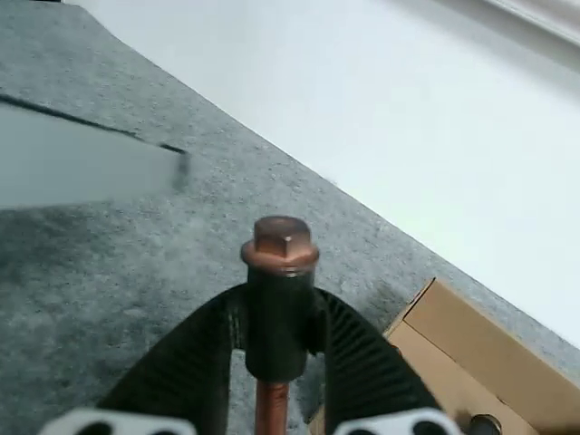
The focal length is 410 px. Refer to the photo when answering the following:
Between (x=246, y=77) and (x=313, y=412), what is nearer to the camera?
(x=313, y=412)

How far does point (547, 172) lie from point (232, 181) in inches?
12.08

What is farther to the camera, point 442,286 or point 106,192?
point 442,286

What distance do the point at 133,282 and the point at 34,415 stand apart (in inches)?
3.71

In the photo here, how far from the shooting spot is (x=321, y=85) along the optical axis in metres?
0.474

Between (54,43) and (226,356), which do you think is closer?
(226,356)

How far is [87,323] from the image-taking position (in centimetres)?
22.8

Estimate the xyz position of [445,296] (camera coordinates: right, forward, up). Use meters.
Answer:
(0.112, 0.318, -0.061)

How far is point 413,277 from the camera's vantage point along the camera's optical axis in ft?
1.337

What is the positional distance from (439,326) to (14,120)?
313 millimetres

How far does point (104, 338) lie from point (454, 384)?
0.244 metres

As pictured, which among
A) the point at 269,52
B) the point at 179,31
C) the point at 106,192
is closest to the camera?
the point at 106,192

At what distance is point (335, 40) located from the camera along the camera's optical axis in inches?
17.73

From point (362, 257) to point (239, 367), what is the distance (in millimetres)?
188

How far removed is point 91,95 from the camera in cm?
43.6

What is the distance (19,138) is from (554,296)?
0.476 m

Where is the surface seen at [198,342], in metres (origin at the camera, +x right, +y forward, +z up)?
(-0.024, 0.097, -0.029)

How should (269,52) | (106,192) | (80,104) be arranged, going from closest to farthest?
(106,192)
(80,104)
(269,52)

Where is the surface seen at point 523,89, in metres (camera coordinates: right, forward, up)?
(0.207, 0.382, 0.120)

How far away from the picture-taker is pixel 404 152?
0.452 m

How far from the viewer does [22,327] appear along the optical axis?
0.694ft

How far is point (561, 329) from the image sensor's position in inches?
16.94

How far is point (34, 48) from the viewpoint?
47.0cm
